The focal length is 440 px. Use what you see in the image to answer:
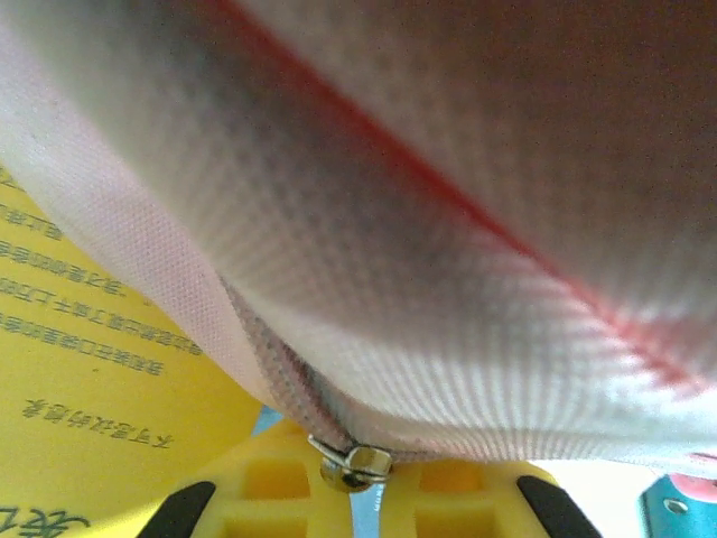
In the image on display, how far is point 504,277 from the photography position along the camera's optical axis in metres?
0.053

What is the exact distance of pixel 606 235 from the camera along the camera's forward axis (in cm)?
4.9

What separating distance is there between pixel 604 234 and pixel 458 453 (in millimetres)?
40

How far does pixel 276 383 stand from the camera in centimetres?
7.2

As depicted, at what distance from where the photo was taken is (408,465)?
0.071 m

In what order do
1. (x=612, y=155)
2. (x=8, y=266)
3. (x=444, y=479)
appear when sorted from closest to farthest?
(x=612, y=155) < (x=444, y=479) < (x=8, y=266)

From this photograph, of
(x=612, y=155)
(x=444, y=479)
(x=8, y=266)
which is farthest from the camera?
(x=8, y=266)

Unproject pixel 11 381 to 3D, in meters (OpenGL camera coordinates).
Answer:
(-0.074, -0.024, -0.092)

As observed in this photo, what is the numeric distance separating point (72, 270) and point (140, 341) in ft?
0.069

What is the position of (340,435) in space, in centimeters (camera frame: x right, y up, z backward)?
(-0.3, -2.9, -7.7)

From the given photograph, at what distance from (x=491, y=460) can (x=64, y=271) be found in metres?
0.093

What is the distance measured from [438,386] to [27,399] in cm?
8.9

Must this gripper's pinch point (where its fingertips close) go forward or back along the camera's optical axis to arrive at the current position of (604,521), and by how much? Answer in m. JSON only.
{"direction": "forward", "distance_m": 0.081}

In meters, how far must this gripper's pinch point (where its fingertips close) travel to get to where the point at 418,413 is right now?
0.030

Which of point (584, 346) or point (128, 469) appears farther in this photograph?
point (128, 469)

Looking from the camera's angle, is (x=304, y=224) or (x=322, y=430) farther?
(x=322, y=430)

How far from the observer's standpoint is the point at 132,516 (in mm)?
100

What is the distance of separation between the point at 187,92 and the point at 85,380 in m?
0.076

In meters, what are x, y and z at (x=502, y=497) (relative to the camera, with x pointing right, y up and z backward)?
(0.019, -0.031, -0.059)

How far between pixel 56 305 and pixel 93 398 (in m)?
0.022

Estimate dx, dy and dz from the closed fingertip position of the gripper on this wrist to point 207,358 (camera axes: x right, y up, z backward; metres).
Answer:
(-0.037, 0.014, -0.009)

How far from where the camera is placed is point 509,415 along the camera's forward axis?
6.2cm

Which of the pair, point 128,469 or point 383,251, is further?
point 128,469

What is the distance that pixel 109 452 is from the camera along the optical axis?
9.8cm

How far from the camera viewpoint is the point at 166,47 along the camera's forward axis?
0.050 meters

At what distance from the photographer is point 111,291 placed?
0.097m

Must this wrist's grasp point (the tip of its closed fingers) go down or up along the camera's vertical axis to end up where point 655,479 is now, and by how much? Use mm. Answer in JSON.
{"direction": "down", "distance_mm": 49}
